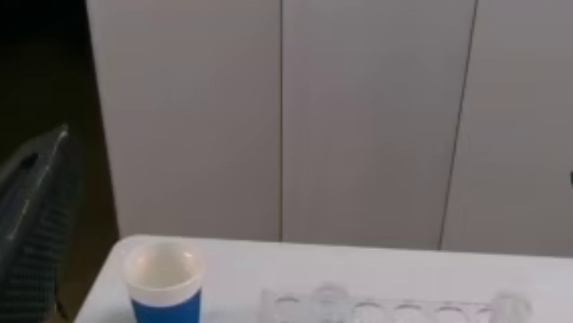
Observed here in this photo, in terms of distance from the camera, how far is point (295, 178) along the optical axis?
5.070 feet

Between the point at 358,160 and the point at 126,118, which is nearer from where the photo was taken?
the point at 126,118

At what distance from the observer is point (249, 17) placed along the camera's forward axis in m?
1.33

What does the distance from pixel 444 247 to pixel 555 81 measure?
49.6 cm

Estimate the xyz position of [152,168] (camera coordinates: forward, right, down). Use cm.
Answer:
(142.6, -29.6, 1.6)

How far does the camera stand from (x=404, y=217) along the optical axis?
160.4cm

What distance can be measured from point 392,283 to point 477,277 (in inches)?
3.79

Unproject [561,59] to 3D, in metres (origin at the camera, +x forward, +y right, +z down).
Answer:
(1.250, 0.520, -0.192)

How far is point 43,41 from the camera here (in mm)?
3643

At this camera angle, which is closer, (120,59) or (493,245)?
(120,59)

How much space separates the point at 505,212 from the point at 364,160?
0.33m

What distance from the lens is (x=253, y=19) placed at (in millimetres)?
1337

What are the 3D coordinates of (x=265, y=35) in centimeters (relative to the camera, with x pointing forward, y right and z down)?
(136.3, -4.5, -26.2)

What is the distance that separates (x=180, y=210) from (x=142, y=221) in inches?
3.56

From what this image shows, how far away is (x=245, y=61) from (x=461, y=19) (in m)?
0.45

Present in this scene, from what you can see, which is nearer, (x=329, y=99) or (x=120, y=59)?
(x=120, y=59)

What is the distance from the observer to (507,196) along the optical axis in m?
1.44

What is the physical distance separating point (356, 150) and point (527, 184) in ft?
1.24

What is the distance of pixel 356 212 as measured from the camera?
1.60 m

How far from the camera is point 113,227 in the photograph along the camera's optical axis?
2.18 metres

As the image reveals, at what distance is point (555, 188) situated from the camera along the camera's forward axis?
1.35 metres
